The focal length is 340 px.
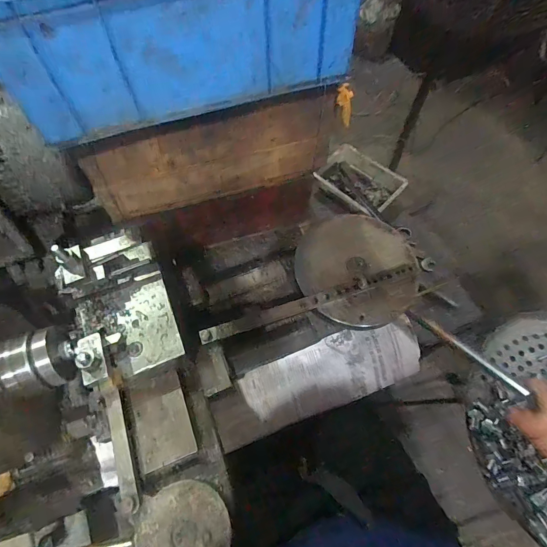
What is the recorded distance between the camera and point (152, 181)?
1.635 feet

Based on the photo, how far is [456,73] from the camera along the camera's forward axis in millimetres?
1278

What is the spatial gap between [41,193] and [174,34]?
0.36 m

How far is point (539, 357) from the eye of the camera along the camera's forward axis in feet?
2.05

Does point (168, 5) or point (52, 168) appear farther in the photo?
point (52, 168)

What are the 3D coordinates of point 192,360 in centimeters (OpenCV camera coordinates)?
(-11.0, 11.8, 46.9)

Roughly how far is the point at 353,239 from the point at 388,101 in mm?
1212

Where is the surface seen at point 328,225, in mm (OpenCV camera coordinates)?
(87, -76, 544)

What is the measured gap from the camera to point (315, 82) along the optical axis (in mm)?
431

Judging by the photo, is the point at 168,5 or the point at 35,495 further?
the point at 35,495

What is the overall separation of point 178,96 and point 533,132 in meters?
1.42

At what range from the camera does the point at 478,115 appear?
1348mm

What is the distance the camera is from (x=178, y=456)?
40.8 centimetres

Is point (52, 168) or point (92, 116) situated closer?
point (92, 116)

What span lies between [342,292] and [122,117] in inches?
14.27

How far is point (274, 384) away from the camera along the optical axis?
0.57 m

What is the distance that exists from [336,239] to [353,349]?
194mm

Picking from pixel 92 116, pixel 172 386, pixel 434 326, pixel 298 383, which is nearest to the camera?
pixel 92 116

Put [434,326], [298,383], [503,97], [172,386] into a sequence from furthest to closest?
[503,97], [298,383], [434,326], [172,386]

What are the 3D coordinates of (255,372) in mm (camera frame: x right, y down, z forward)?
(-29, 165, 573)

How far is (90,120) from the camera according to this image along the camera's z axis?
37.6cm

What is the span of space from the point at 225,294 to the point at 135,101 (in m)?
0.29

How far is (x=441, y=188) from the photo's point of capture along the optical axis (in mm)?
1748
